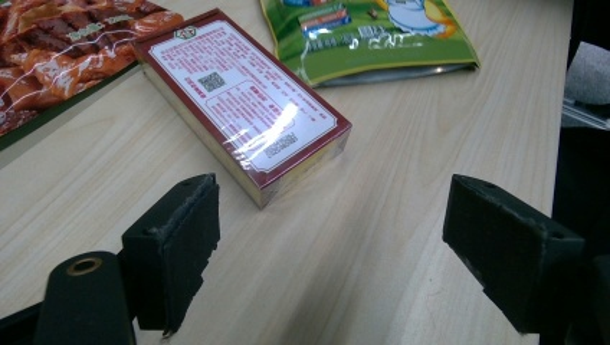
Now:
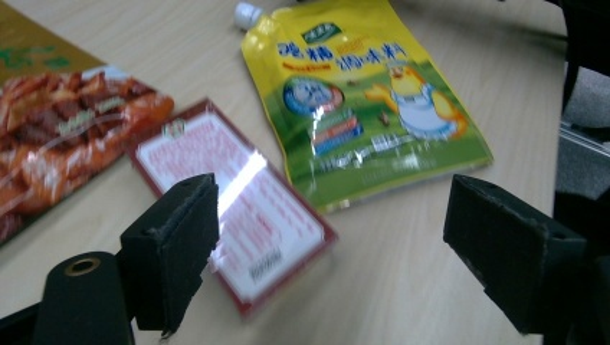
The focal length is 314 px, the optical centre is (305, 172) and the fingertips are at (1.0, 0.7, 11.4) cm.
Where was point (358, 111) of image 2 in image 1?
[349, 6]
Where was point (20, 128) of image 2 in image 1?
[30, 32]
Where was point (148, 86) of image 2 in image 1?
[157, 6]
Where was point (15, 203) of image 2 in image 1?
[28, 99]
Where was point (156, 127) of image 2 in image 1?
[167, 30]
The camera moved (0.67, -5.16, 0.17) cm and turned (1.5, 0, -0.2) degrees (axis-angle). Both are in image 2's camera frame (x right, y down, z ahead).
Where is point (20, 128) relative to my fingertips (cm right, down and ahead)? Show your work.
In image 1: (30, 32)
Lens distortion: small
Corrected for the turn = (30, 32) rotated by (-1.5, 0, 0.2) degrees = (34, 41)
Disparity in y = 41 − 128 = -87 px
Pixels from centre = 41 − 172 = -131 px
Depth = (focal length × move down − pixels from centre × move ahead) ÷ disparity = (314 × (-5.16) − (-131) × 0.17) ÷ (-87) = (-1620.24 − (-22.27)) ÷ (-87) = -1597.97 ÷ (-87) = 18.4 cm
Right of the camera ≈ -16.9 cm
Down from the camera ≈ -2.6 cm
Offset = (right, down, depth) − fingertips = (-16.9, -2.6, 18.4) − (1.0, 0.7, 11.4) = (-17.9, -3.3, 7.0) cm
Would closing now pinch that exact spot? no
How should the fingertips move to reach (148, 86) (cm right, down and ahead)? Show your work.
In image 1: (157, 6)
Lens distortion: small
Corrected for the turn = (157, 6) rotated by (-1.5, 0, 0.2) degrees = (160, 16)
Disparity in y = 16 − 86 = -70 px
Pixels from centre = 16 − 172 = -156 px
Depth = (focal length × move down − pixels from centre × move ahead) ÷ disparity = (314 × (-5.16) − (-156) × 0.17) ÷ (-70) = (-1620.24 − (-26.52)) ÷ (-70) = -1593.72 ÷ (-70) = 22.8 cm
Right of the camera = (x − centre x) × depth ÷ focal length = (148 − 305) × 22.8 ÷ 314 = -11.4 cm
Down from the camera = (y − centre y) × depth ÷ focal length = (86 − 172) × 22.8 ÷ 314 = -6.2 cm
Offset = (right, down, depth) − fingertips = (-11.4, -6.2, 22.8) − (1.0, 0.7, 11.4) = (-12.4, -6.9, 11.4) cm
Would closing now pinch that exact spot? no
